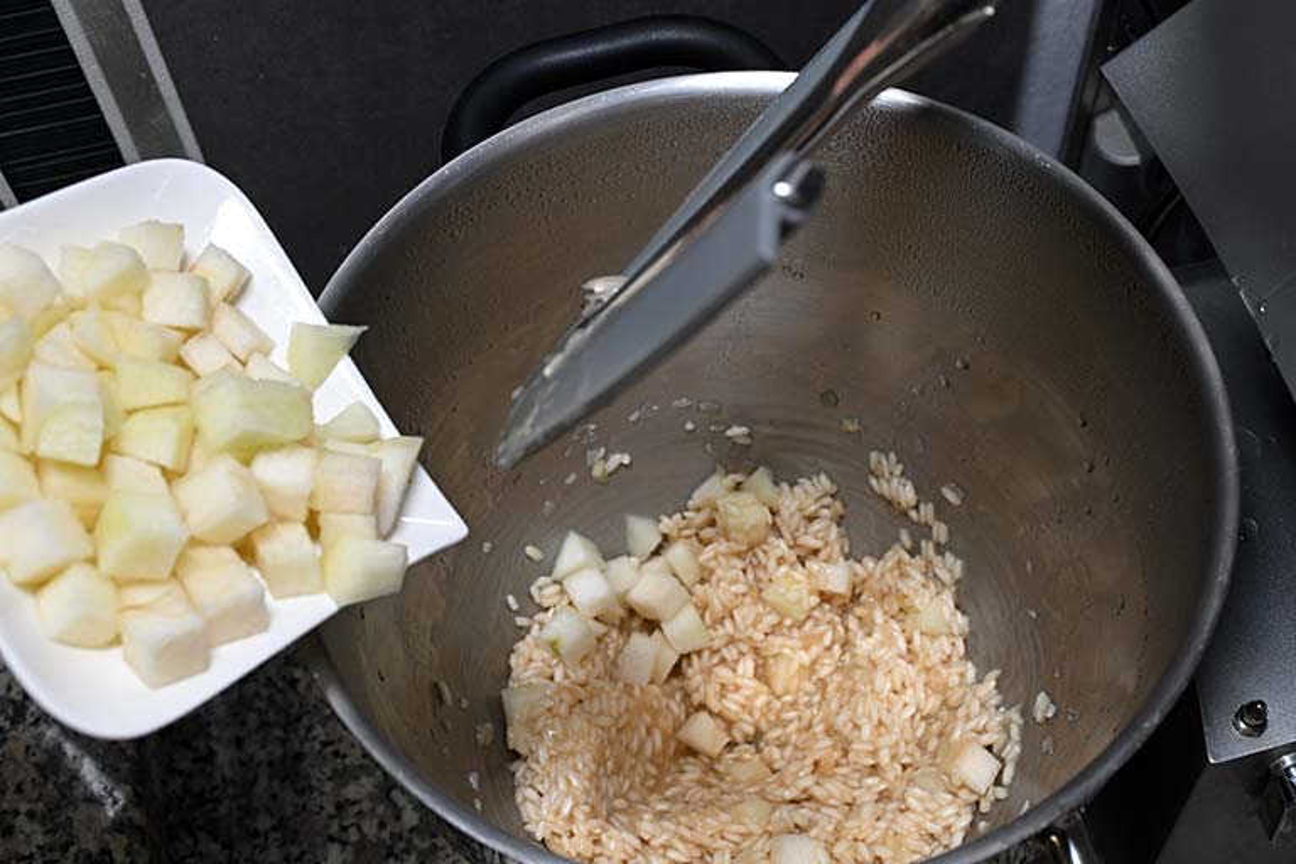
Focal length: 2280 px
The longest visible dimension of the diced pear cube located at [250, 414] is 27 mm.
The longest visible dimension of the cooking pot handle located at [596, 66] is 82 mm.
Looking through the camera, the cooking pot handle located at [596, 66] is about 591 mm away.
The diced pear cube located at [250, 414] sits 515 mm from the camera.
